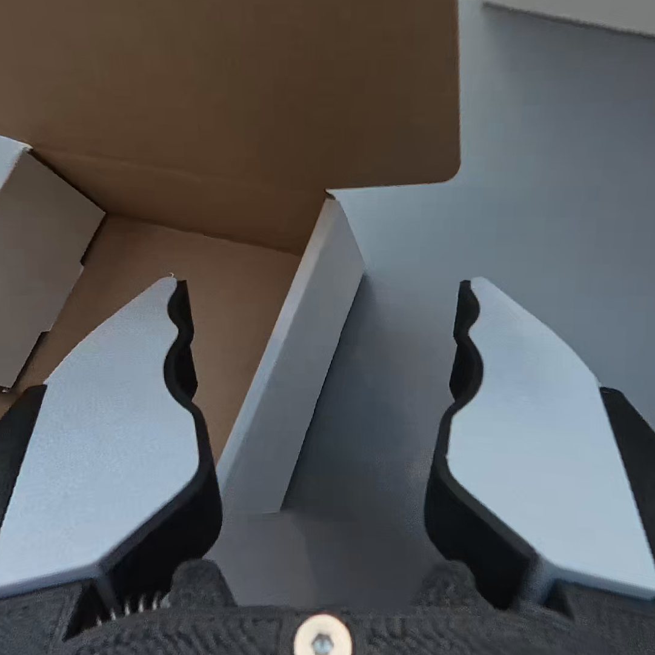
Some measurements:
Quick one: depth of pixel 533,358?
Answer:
96 millimeters.
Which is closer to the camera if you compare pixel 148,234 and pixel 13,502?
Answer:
Pixel 13,502.
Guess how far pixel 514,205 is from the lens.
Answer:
200 millimeters.
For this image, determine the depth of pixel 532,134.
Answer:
207 millimeters.
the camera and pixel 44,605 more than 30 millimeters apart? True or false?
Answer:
True.
